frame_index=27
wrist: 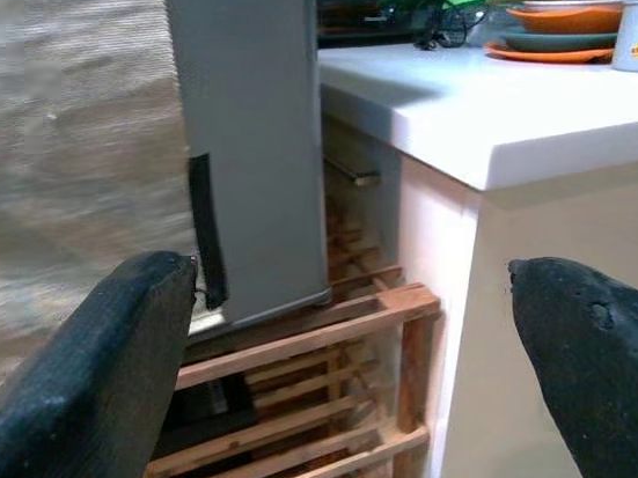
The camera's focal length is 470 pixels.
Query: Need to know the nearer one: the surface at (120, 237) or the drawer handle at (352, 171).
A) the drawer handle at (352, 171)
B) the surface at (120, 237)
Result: B) the surface at (120, 237)
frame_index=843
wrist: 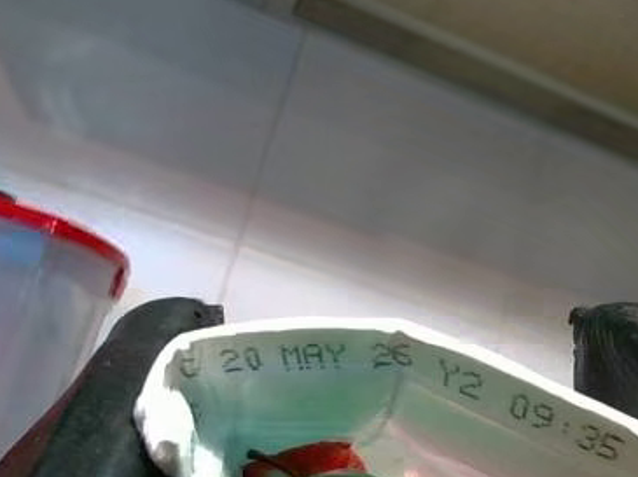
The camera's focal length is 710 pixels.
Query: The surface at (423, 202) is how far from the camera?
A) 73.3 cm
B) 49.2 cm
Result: A) 73.3 cm
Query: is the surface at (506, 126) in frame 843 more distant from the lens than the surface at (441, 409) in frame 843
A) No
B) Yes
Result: B) Yes
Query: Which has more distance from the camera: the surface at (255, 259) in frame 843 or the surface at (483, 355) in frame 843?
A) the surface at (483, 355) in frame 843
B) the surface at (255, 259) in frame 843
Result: B) the surface at (255, 259) in frame 843
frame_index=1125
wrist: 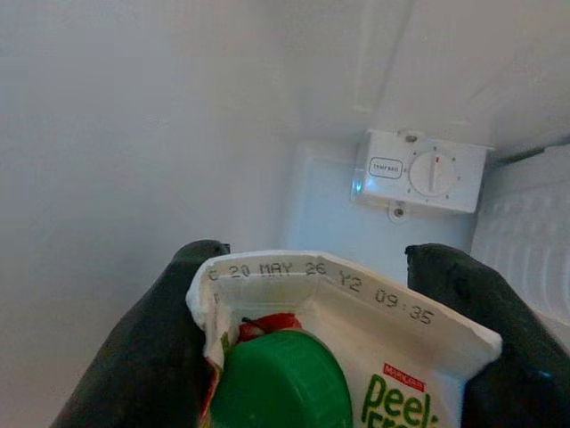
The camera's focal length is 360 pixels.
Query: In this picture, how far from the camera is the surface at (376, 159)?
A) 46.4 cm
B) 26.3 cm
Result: B) 26.3 cm
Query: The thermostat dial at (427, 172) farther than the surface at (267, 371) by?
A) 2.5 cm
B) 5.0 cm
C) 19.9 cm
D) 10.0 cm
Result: C) 19.9 cm
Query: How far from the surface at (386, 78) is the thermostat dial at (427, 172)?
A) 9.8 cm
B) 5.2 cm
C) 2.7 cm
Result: A) 9.8 cm
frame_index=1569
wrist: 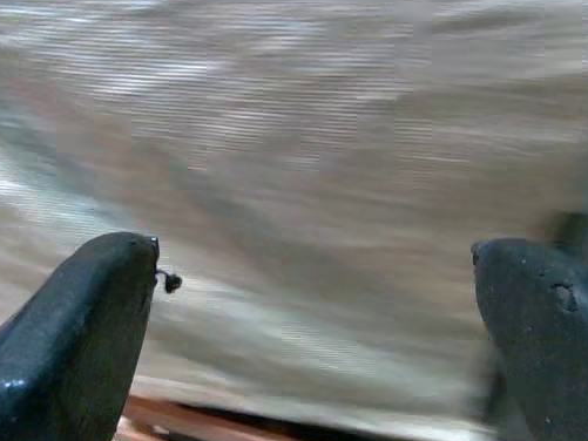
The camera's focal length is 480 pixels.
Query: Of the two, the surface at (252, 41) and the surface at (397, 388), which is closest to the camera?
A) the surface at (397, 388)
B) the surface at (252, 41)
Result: B) the surface at (252, 41)
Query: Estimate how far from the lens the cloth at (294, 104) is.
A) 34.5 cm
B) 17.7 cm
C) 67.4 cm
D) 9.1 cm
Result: B) 17.7 cm
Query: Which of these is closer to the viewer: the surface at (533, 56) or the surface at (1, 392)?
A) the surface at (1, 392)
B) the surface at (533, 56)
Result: A) the surface at (1, 392)
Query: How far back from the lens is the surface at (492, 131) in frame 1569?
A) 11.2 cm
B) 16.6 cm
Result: B) 16.6 cm
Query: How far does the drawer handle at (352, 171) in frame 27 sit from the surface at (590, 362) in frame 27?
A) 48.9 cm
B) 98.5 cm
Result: A) 48.9 cm
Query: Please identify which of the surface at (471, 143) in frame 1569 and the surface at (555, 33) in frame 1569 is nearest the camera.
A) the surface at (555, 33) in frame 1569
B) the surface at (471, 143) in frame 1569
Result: A) the surface at (555, 33) in frame 1569
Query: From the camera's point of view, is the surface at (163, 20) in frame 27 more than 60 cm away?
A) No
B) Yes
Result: A) No
